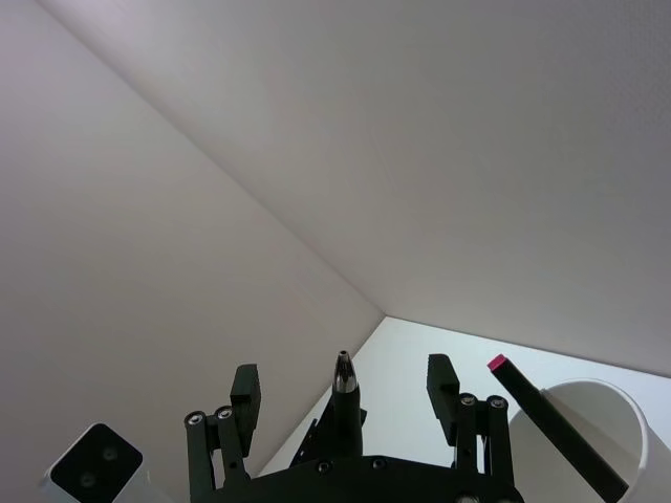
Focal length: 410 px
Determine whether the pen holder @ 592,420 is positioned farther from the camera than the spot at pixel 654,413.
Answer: nope
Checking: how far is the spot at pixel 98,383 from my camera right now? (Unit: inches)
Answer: 29.3
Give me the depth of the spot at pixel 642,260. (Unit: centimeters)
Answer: 23.6
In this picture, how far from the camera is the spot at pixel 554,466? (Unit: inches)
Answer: 10.0
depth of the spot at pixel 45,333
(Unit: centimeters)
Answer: 73.2
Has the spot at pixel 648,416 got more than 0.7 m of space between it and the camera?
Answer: nope
